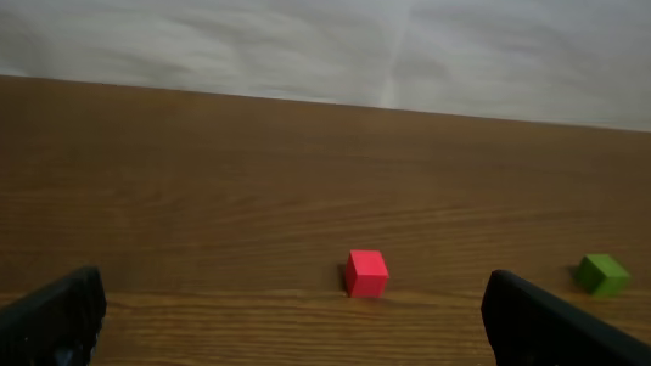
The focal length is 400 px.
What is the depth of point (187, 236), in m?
0.35
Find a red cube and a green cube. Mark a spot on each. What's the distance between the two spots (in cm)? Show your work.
Red cube: pixel (365, 270), depth: about 31.2 cm
Green cube: pixel (601, 274), depth: about 35.4 cm
Gap in the image plane: about 22.4 cm
Depth gap = 35.4 - 31.2 = 4.2 cm
Total distance = sqrt(gap in the image plane^2 + depth gap^2) = sqrt(22.4^2 + 4.2^2) = 22.8 cm
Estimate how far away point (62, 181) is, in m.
0.40
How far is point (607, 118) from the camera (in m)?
0.76
